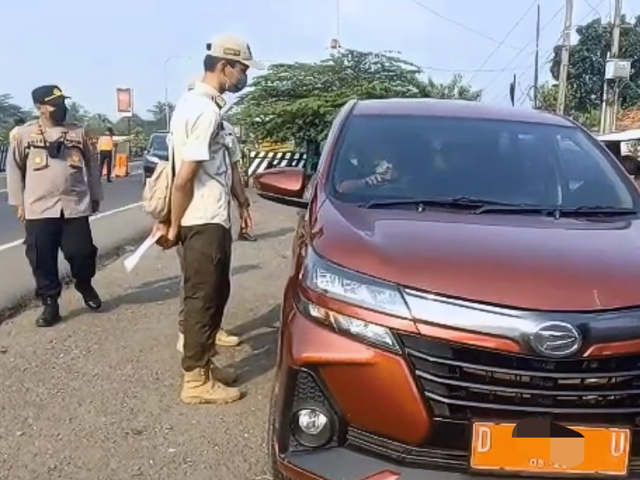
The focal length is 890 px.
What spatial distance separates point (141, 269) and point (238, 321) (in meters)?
2.45

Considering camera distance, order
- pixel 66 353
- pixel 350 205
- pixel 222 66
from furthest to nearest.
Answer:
pixel 66 353 > pixel 222 66 > pixel 350 205

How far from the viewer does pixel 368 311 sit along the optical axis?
2.64 m

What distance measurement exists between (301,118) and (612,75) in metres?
8.18

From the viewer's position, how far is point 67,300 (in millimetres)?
7072

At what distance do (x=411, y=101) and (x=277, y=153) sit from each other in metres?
19.3

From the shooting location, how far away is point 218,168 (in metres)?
4.49

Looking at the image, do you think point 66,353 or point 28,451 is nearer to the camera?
point 28,451

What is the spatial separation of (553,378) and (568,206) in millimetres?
1183

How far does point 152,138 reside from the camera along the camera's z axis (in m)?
24.3

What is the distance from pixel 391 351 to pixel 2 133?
50431mm

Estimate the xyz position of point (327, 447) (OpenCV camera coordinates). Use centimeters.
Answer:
(2, 64, 272)

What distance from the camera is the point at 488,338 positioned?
2.52m

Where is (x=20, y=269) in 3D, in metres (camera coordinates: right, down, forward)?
(-2.84, 0.28, 8.53)

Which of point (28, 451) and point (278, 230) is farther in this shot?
point (278, 230)

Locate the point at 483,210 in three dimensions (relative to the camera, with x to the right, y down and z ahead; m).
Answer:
(0.63, -0.12, 3.39)

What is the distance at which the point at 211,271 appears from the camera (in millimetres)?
4384

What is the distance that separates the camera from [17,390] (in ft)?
15.6

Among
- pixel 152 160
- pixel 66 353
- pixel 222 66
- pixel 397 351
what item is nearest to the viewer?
pixel 397 351

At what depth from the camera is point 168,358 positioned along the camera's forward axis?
541 cm

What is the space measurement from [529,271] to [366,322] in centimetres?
53

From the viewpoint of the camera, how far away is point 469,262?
2730 millimetres

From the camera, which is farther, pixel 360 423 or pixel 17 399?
pixel 17 399
